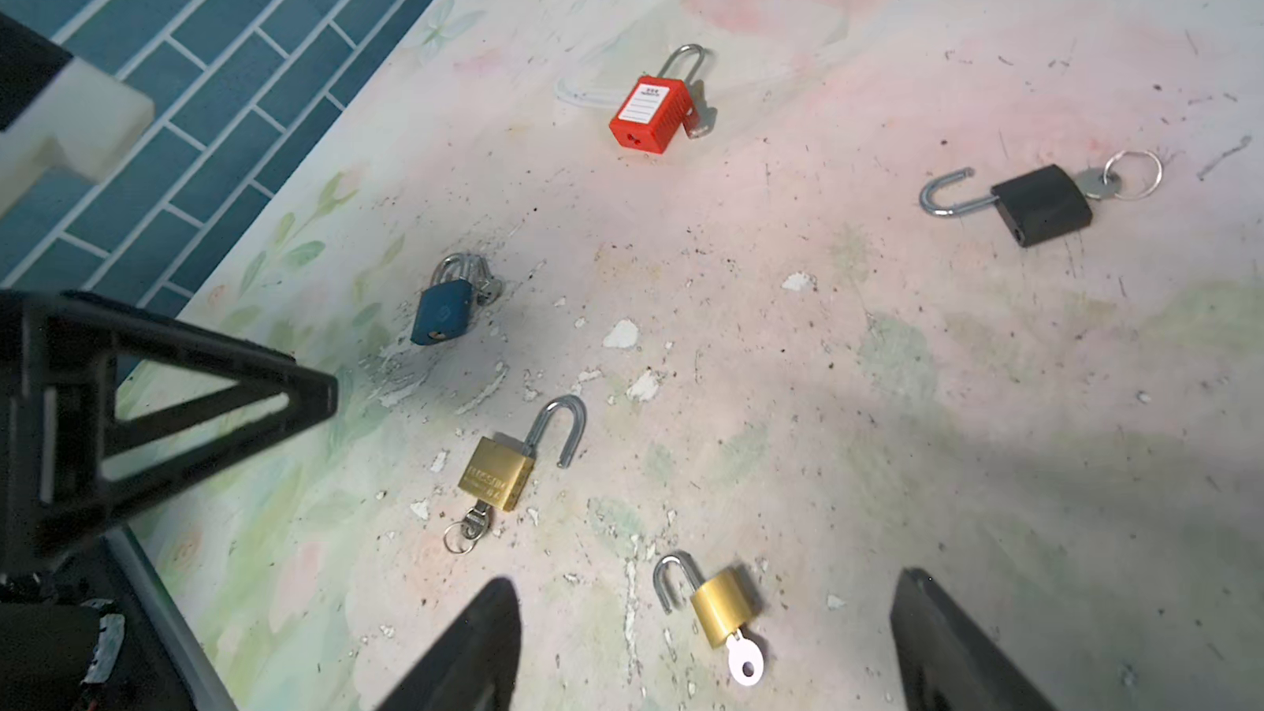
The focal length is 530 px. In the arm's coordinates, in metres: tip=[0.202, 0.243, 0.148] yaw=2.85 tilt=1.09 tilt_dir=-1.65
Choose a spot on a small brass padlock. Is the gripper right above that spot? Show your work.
Small brass padlock: pixel (499, 468)
Going straight down, the gripper lands at: (833, 637)
Gap right in the picture ≈ -0.160 m
Gap up in the picture ≈ 0.073 m
Picture right, in the arm's axes = (cos(yaw), sin(yaw)) = (cos(2.85), sin(2.85)) = (-0.958, 0.287)
Picture up, in the arm's axes = (-sin(yaw), cos(yaw)) = (-0.287, -0.958)
Move = gap right × picture right + gap up × picture up = -0.160 × (-0.958, 0.287) + 0.073 × (-0.287, -0.958) = (0.132, -0.116) m
New position = tip + move = (0.202, 0.243) + (0.132, -0.116) = (0.334, 0.127) m
Distance to move = √(0.132² + (-0.116)²) = 0.176 m
Lined up (within 0.02 m)? 0.176 ≥ 0.02, so no
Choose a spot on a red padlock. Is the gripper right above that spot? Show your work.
Red padlock: pixel (656, 110)
Going straight down, the gripper lands at: (833, 637)
Gap right in the picture ≈ -0.069 m
Gap up in the picture ≈ 0.280 m
Picture right, in the arm's axes = (cos(yaw), sin(yaw)) = (cos(2.85), sin(2.85)) = (-0.958, 0.287)
Picture up, in the arm's axes = (-sin(yaw), cos(yaw)) = (-0.287, -0.958)
Move = gap right × picture right + gap up × picture up = -0.069 × (-0.958, 0.287) + 0.280 × (-0.287, -0.958) = (-0.014, -0.288) m
New position = tip + move = (0.202, 0.243) + (-0.014, -0.288) = (0.188, -0.045) m
Distance to move = √((-0.014)² + (-0.288)²) = 0.288 m
Lined up (within 0.02 m)? 0.288 ≥ 0.02, so no
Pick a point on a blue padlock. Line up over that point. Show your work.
Blue padlock: pixel (462, 288)
Going straight down, the gripper lands at: (833, 637)
Gap right in the picture ≈ -0.213 m
Gap up in the picture ≈ 0.190 m
Picture right, in the arm's axes = (cos(yaw), sin(yaw)) = (cos(2.85), sin(2.85)) = (-0.958, 0.287)
Picture up, in the arm's axes = (-sin(yaw), cos(yaw)) = (-0.287, -0.958)
Move = gap right × picture right + gap up × picture up = -0.213 × (-0.958, 0.287) + 0.190 × (-0.287, -0.958) = (0.150, -0.243) m
New position = tip + move = (0.202, 0.243) + (0.150, -0.243) = (0.352, 0.000) m
Distance to move = √(0.150² + (-0.243)²) = 0.286 m
Lined up before moving (within 0.02 m)? 0.286 ≥ 0.02, so no
